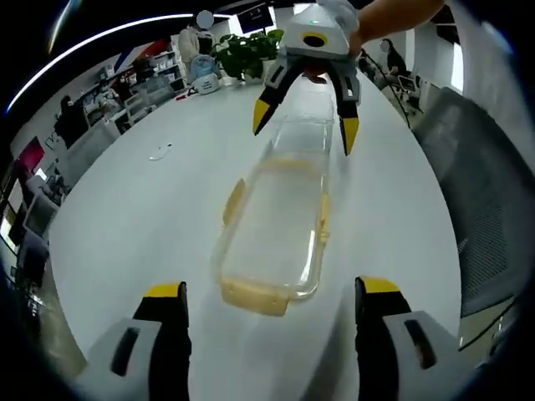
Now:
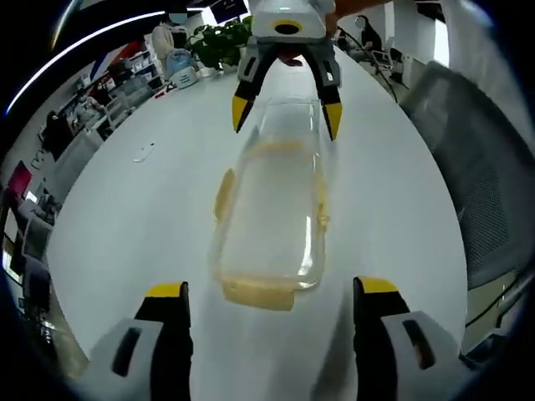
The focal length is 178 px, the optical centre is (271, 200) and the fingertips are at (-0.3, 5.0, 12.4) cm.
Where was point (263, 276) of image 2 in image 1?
[262, 283]
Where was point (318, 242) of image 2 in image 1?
[316, 256]
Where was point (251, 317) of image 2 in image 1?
[248, 322]
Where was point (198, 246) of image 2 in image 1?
[203, 248]
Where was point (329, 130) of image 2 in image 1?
[344, 145]
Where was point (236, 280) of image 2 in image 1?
[234, 282]
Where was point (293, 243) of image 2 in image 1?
[295, 255]
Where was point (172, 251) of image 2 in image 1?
[177, 249]
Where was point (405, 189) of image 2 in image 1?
[408, 213]
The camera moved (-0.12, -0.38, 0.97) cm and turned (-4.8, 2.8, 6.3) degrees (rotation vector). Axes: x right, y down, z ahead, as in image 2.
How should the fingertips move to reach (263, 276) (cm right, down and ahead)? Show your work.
Match in image 1: (262, 283)
Lens distortion: too large to triangulate
Estimated depth ≈ 15.3 cm
Right of the camera ≈ -0.8 cm
Down from the camera ≈ 7.0 cm
Offset = (right, down, depth) - fingertips = (-0.8, 7.0, 15.3) - (-0.3, 5.0, 12.4) = (-0.5, 2.0, 2.9) cm
Between the fingers? no
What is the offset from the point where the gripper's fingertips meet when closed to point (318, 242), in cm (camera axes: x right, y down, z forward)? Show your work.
Match in image 1: (316, 256)
Lens distortion: small
With the camera's turn undone = (316, 256) rotated by (4.8, -2.8, -6.3) degrees = (311, 235)
Shift in x = 311 - 318 = -7 px, too small to triangulate
Estimated depth ≈ 16.4 cm
Right of the camera ≈ 4.5 cm
Down from the camera ≈ 4.1 cm
Offset = (right, down, depth) - fingertips = (4.5, 4.1, 16.4) - (-0.3, 5.0, 12.4) = (4.8, -0.9, 4.0) cm
Between the fingers? no
